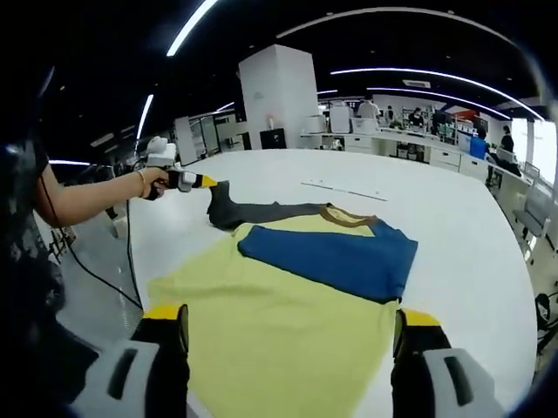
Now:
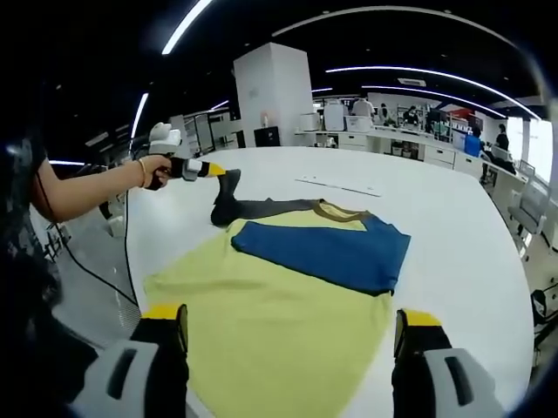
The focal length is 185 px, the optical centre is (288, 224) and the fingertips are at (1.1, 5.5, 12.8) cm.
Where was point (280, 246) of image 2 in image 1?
[286, 252]
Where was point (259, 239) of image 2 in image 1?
[265, 244]
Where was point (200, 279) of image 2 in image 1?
[206, 283]
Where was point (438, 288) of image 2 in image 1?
[444, 295]
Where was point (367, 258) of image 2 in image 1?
[374, 264]
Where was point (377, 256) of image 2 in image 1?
[385, 262]
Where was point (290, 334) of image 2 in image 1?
[296, 341]
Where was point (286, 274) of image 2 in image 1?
[292, 280]
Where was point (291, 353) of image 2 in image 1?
[297, 359]
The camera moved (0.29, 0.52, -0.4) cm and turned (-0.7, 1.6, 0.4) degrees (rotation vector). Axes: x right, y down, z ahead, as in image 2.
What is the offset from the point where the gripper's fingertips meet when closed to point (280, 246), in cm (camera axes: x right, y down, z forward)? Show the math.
In image 1: (286, 252)
Lens distortion: small
With the camera's turn undone = (286, 252) rotated by (0.7, -1.6, -0.4) degrees = (281, 250)
Parallax in y = 250 - 246 = 4 px, too small to triangulate
Depth ~ 32.0 cm
Right of the camera ~ -1.4 cm
Down from the camera ~ 4.0 cm
Offset = (right, down, depth) - fingertips = (-1.4, 4.0, 32.0) - (1.1, 5.5, 12.8) = (-2.5, -1.5, 19.2) cm
If I closed now, would that point be between the fingertips? no
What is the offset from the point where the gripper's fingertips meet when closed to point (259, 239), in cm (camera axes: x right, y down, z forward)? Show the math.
In image 1: (265, 244)
Lens distortion: small
With the camera's turn undone = (265, 244) rotated by (0.7, -1.6, -0.4) degrees = (260, 242)
Parallax in y = 242 - 239 = 3 px, too small to triangulate
Depth ~ 34.2 cm
Right of the camera ~ -5.4 cm
Down from the camera ~ 3.0 cm
Offset = (right, down, depth) - fingertips = (-5.4, 3.0, 34.2) - (1.1, 5.5, 12.8) = (-6.5, -2.5, 21.4) cm
If I closed now, would that point be between the fingertips? no
